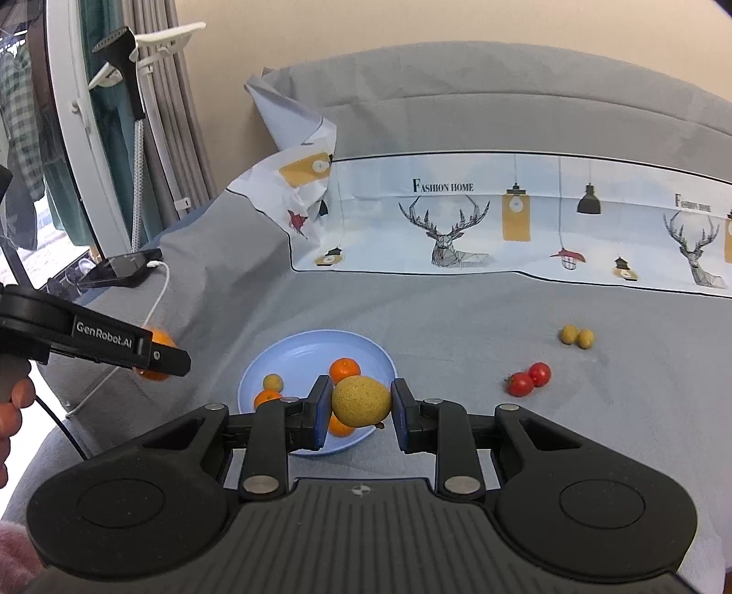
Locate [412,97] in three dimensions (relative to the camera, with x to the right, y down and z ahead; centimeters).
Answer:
(10.1, -43.1, 60.4)

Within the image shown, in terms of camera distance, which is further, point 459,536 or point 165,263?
point 165,263

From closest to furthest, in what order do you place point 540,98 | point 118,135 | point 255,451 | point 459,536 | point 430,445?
1. point 459,536
2. point 255,451
3. point 430,445
4. point 540,98
5. point 118,135

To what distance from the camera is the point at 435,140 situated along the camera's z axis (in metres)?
0.631

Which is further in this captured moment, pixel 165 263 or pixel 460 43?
pixel 460 43

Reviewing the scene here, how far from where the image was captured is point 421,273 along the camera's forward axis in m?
0.616

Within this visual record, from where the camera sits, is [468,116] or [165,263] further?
[468,116]

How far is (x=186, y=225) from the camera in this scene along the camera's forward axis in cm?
52.0

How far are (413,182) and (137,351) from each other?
0.647m

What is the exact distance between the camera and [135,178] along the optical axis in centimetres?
66.8

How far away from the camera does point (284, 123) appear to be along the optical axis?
26.50 inches

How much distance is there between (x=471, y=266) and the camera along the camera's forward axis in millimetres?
611

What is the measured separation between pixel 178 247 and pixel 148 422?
0.253m

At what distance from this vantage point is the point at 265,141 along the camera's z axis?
916 mm

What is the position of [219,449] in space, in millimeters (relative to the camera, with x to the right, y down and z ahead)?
(-37, 37, 78)

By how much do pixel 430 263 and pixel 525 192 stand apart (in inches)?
10.14

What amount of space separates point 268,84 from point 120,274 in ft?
1.934

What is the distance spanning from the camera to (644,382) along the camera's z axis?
343 millimetres

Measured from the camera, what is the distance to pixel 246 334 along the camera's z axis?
1.738ft

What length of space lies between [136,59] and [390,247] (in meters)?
0.776

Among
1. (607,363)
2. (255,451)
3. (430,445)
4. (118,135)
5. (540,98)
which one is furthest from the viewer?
(118,135)

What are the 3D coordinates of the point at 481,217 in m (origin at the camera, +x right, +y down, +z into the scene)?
(0.248, -0.189, 0.676)

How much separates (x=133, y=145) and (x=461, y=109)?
2.711 ft
